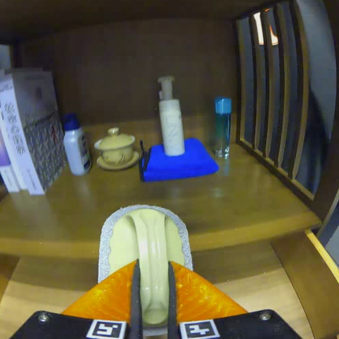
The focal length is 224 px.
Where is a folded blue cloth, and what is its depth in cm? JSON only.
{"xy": [182, 163], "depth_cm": 41.6}
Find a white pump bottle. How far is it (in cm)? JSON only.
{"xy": [171, 119], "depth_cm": 43.5}
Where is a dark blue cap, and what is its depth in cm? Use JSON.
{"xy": [71, 123], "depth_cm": 39.3}
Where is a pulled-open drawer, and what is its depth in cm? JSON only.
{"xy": [38, 289], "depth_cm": 29.2}
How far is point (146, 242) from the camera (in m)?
0.141
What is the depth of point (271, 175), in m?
0.378
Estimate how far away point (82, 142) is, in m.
0.418
